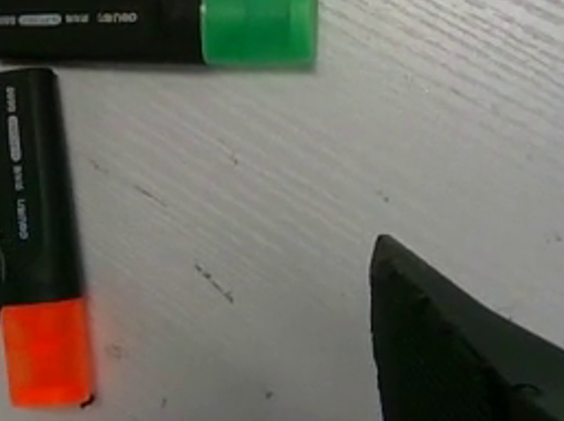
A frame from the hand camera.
Along the viewing direction, how far away is the green-capped marker at (150, 23)?
24.9 cm.

Between point (466, 330) and the orange-capped marker at (34, 237), which is further from where the shot was taken?
The orange-capped marker at (34, 237).

If I drew a straight line from the green-capped marker at (150, 23) to point (424, 115), how long would it be?
8.5 cm.

Is the camera more than 10 cm away from point (207, 137)?
Yes.

How far off is point (374, 194) from the orange-capped marker at (34, 237)?
10.4 cm.

What's the range from the camera to point (75, 20)?
25.3 cm.

Please tell me the depth of point (374, 194) as seen from the camera.
25.9 cm.

What's the distance from my viewpoint to point (220, 27)?
24.6 cm.

